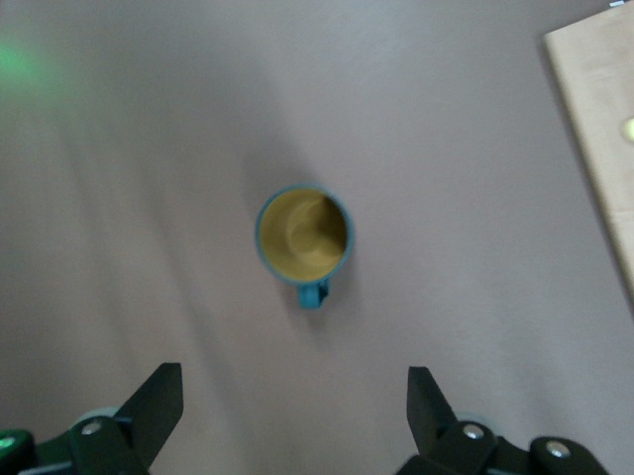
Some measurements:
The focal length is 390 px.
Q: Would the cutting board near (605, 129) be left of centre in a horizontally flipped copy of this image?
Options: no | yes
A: yes
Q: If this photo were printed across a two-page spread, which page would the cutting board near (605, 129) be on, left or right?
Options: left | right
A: right
